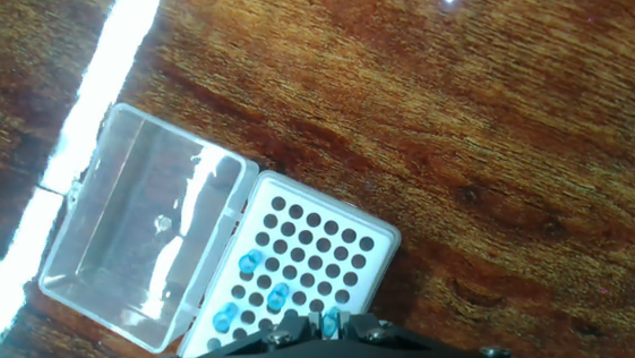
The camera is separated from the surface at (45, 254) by 345 mm.
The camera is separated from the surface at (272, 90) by 334 mm.
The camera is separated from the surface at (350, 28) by 330 mm.
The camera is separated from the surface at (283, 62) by 333 mm.
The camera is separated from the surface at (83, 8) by 339 mm.
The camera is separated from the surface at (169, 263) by 341 mm.
